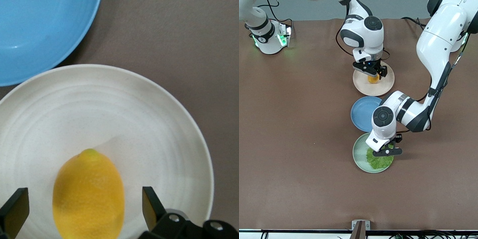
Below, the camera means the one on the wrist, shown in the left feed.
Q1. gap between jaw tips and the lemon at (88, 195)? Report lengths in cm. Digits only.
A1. 0.9

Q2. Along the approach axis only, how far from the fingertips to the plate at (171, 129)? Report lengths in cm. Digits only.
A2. 1.2

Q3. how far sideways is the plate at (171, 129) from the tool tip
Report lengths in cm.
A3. right by 7.6

